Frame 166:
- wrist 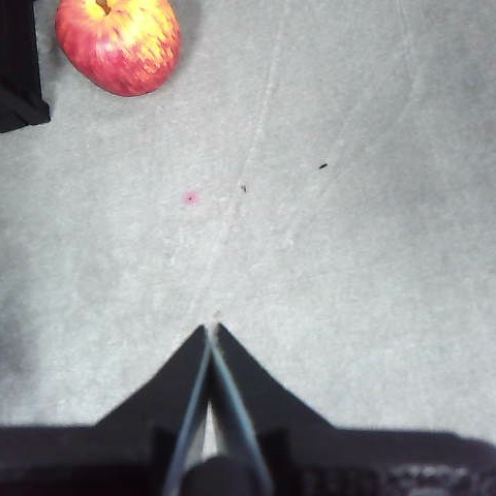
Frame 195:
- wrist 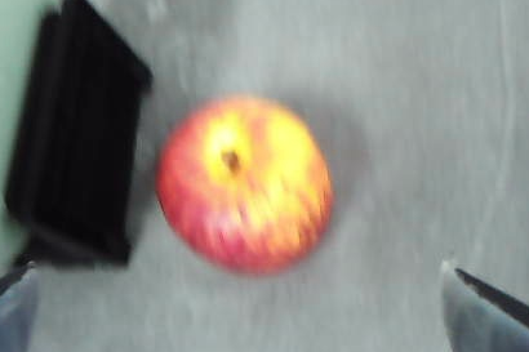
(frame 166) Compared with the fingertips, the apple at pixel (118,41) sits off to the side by 6 centimeters left.
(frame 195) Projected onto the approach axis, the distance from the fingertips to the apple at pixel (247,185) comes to 10 centimeters.
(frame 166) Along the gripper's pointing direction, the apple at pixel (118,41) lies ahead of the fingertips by 19 centimeters.
